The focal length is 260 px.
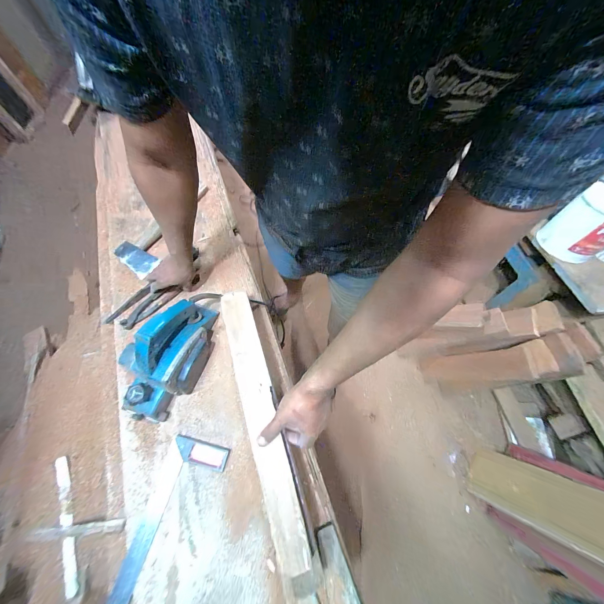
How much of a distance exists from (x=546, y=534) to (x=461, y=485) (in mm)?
250

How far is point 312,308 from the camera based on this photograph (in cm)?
134.5

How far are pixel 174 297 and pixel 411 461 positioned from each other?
1.132 meters

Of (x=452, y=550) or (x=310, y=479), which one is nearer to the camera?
(x=310, y=479)

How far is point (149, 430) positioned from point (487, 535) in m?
1.239

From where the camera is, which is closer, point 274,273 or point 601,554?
point 601,554

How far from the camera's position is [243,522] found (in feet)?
1.604

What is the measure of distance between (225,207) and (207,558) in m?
0.852

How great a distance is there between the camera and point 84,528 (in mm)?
513

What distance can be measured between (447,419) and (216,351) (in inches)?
42.74

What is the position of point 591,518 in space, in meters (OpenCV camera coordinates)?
(0.928, 0.695, 0.826)

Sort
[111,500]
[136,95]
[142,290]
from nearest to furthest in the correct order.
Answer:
[136,95] → [111,500] → [142,290]

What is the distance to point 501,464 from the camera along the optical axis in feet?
3.362

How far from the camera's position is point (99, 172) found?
90.9 cm

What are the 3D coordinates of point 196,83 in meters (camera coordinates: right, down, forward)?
(-0.093, -0.191, 0.225)

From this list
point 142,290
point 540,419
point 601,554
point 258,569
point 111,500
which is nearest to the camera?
point 258,569

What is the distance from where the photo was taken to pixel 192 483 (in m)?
0.515

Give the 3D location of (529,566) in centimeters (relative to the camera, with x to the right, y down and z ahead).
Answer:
(78.6, 91.5, 88.9)

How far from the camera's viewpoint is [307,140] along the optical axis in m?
0.258

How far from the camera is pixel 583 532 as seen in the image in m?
0.817

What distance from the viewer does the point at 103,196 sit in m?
0.861

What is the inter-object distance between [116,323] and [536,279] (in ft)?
4.744

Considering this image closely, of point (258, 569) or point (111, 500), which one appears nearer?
point (258, 569)
